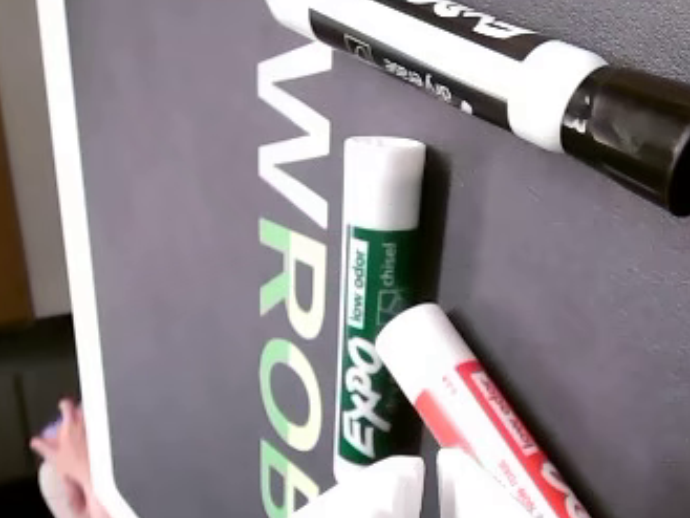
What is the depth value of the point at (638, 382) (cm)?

9.2 cm

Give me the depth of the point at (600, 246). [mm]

96 mm

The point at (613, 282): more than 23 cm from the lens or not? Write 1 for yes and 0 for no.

0

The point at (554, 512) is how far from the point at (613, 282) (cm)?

5.1 cm

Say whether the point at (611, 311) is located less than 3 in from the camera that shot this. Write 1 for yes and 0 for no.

0

